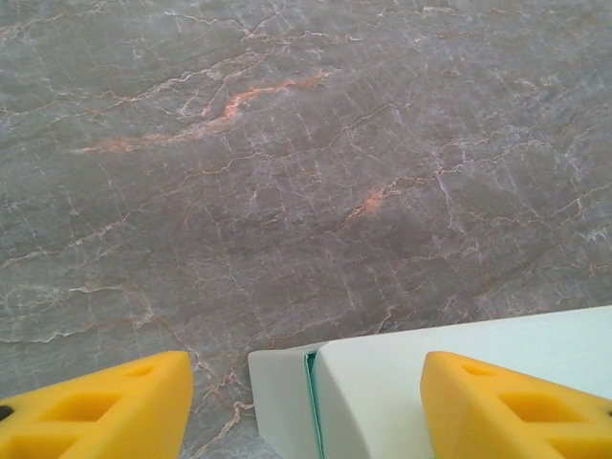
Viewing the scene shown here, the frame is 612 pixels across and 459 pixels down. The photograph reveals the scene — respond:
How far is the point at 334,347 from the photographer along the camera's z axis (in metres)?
0.115

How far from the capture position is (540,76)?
14.12 inches

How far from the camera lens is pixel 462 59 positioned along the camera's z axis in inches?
13.10

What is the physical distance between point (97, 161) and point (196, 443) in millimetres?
161

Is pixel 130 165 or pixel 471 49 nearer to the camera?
pixel 130 165

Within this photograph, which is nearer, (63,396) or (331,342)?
(63,396)

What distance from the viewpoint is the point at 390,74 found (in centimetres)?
30.1

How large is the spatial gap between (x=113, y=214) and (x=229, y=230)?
6.4cm

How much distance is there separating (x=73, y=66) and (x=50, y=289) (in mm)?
135

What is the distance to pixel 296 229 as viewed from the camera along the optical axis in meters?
0.235

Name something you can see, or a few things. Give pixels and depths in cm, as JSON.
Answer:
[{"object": "pale mint-blue card box", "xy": [378, 392], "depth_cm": 10.2}]

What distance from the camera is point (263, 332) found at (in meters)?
0.210

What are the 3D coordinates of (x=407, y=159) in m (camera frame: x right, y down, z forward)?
(0.079, -0.053, 0.278)

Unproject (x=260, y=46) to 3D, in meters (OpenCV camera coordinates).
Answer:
(-0.030, -0.134, 0.272)

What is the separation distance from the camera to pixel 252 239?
224 millimetres

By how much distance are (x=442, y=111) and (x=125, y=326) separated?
0.904 ft

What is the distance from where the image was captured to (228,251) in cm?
21.8

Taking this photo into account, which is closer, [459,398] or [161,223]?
[459,398]
